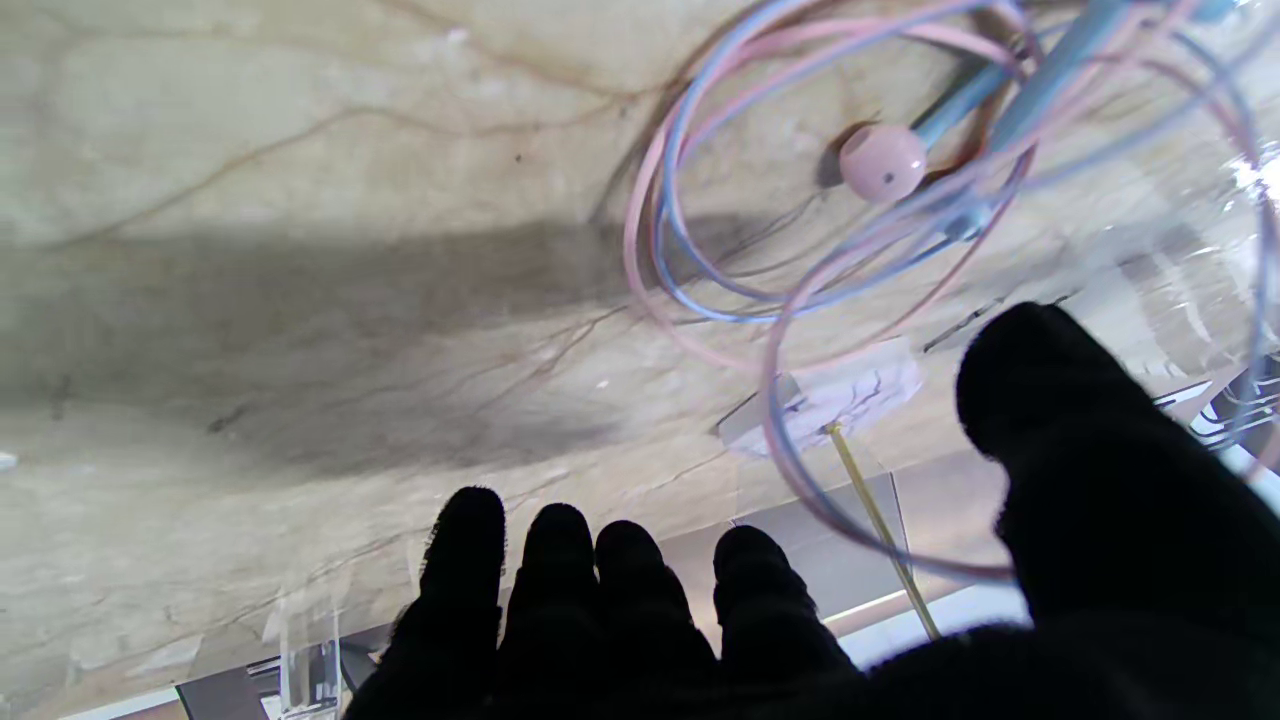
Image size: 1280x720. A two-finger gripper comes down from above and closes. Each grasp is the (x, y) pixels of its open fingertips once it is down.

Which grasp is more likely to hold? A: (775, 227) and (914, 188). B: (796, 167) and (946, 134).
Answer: B

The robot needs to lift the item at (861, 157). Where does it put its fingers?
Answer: [[798, 209], [963, 84]]

